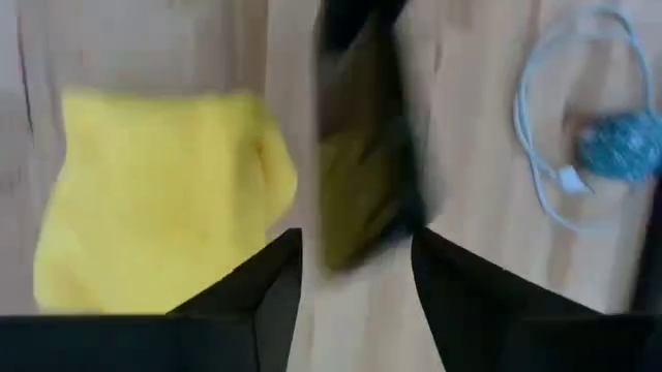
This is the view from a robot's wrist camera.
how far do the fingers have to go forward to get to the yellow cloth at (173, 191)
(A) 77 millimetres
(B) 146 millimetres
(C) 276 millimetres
A
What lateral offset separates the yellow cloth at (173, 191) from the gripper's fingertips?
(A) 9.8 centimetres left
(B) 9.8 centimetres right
A
